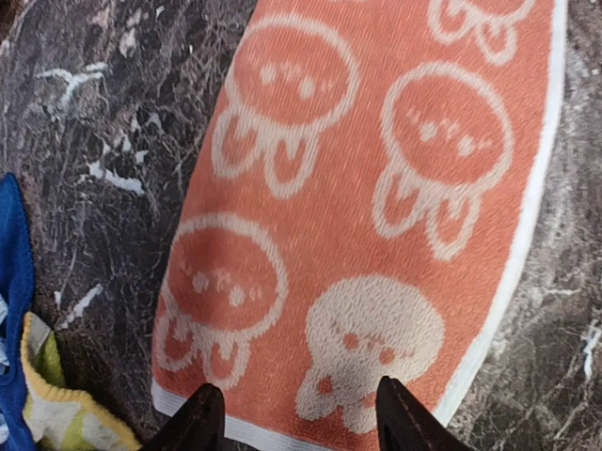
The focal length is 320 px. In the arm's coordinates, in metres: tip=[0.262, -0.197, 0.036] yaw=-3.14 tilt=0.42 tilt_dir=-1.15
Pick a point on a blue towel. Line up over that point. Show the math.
Blue towel: at (15, 248)
Spot straight below the gripper: (311, 363)
Gap right in the image ≈ -0.180 m
Gap up in the image ≈ 0.042 m
Image right, in the arm's axes = (cos(yaw), sin(yaw)) = (cos(-3.14), sin(-3.14)) = (-1.000, -0.002)
Image up, in the arm's axes = (-sin(yaw), cos(yaw)) = (0.002, -1.000)
Move = gap right · image right + gap up · image up = -0.180 · (-1.000, -0.002) + 0.042 · (0.002, -1.000) = (0.180, -0.042) m
Goal = tip + move = (0.262, -0.197) + (0.180, -0.042) = (0.442, -0.239) m
Distance to move = √(0.180² + (-0.042)²) = 0.185 m
Lined up to begin with (within 0.02 m)? 0.185 ≥ 0.02, so no
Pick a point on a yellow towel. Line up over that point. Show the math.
Yellow towel: at (66, 420)
Spot straight below the gripper: (311, 363)
Gap right in the image ≈ -0.149 m
Gap up in the image ≈ -0.064 m
Image right, in the arm's axes = (cos(yaw), sin(yaw)) = (cos(-3.14), sin(-3.14)) = (-1.000, -0.002)
Image up, in the arm's axes = (-sin(yaw), cos(yaw)) = (0.002, -1.000)
Move = gap right · image right + gap up · image up = -0.149 · (-1.000, -0.002) + (-0.064) · (0.002, -1.000) = (0.149, 0.064) m
Goal = tip + move = (0.262, -0.197) + (0.149, 0.064) = (0.411, -0.133) m
Distance to move = √(0.149² + 0.064²) = 0.162 m
Lined up to begin with (within 0.02 m)? 0.162 ≥ 0.02, so no
